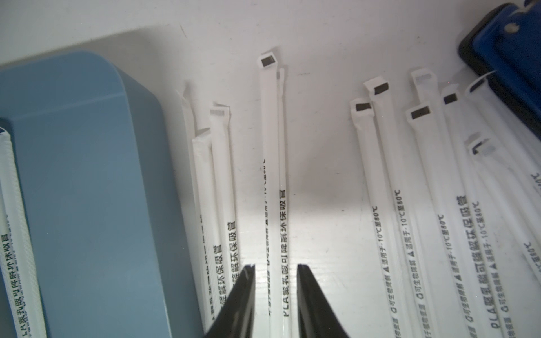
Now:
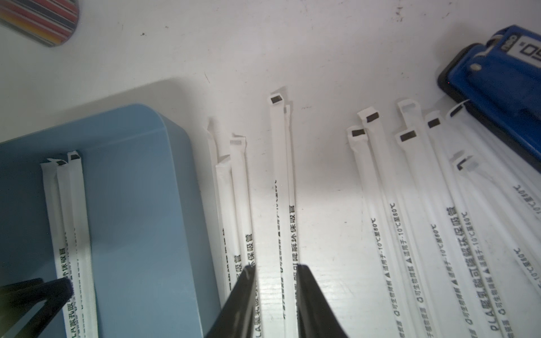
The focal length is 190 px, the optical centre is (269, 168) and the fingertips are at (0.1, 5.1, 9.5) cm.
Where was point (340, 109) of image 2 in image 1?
[344, 78]
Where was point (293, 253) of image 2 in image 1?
[282, 244]
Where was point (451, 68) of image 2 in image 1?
[477, 33]
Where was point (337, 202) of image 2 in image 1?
[335, 187]
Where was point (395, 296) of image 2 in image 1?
[393, 292]
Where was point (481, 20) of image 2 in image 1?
out of view
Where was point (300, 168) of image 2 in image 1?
[293, 146]
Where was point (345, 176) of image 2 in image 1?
[345, 158]
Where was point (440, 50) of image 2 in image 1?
[465, 12]
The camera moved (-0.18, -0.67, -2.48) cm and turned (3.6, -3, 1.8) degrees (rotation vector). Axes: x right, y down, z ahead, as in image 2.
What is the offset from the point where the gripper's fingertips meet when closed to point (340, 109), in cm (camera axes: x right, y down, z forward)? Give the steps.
In image 1: (344, 78)
Lens distortion: small
With the camera's turn undone = (344, 78) rotated by (-3.6, 3, -1.8) degrees = (351, 88)
Disparity in y = 88 - 109 = -21 px
Pixels from centre = 88 - 168 = -80 px
Depth = (focal length × move down - pixels from centre × move ahead) / disparity = (190 × (-0.67) - (-80) × (-2.48)) / (-21) = (-127.3 - 198.4) / (-21) = -325.7 / (-21) = 15.5 cm
Right of the camera ≈ 5.8 cm
Down from the camera ≈ -4.5 cm
Offset = (right, down, depth) - fingertips = (5.8, -4.5, 15.5) - (0.1, 5.1, 9.5) = (5.7, -9.6, 6.0) cm
Would the fingertips close on that exact spot? no
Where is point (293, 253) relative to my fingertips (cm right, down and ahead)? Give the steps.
In image 1: (282, 244)
Lens distortion: small
With the camera's turn undone = (282, 244) rotated by (-3.6, 3, -1.8) degrees = (295, 258)
Disparity in y = 258 - 253 = 5 px, too small to triangulate
Estimated depth ≈ 16.2 cm
Right of the camera ≈ 2.0 cm
Down from the camera ≈ 6.8 cm
Offset = (right, down, depth) - fingertips = (2.0, 6.8, 16.2) - (0.1, 5.1, 9.5) = (1.9, 1.7, 6.7) cm
Would the fingertips close on that exact spot? no
